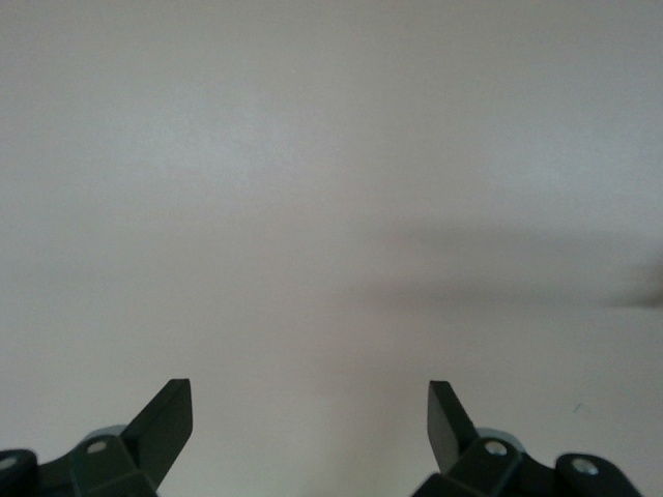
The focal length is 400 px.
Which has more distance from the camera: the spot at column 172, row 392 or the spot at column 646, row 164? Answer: The spot at column 646, row 164
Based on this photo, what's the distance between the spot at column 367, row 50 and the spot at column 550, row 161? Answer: About 304mm
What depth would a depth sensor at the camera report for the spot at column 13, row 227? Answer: About 609mm
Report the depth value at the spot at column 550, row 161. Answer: About 572mm
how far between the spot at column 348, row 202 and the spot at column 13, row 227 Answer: About 513mm
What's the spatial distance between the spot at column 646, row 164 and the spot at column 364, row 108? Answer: About 412mm
